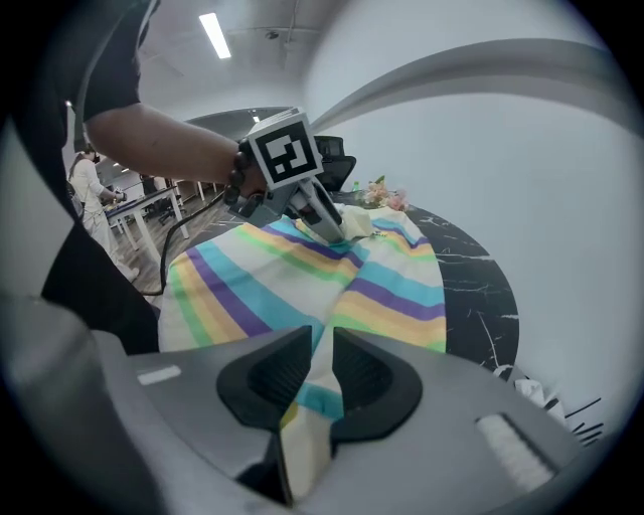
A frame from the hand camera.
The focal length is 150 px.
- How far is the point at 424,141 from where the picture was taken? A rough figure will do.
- 69 cm.
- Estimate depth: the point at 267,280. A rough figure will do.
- 22 cm.
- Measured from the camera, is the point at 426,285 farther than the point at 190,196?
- No.
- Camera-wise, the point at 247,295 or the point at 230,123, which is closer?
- The point at 247,295.
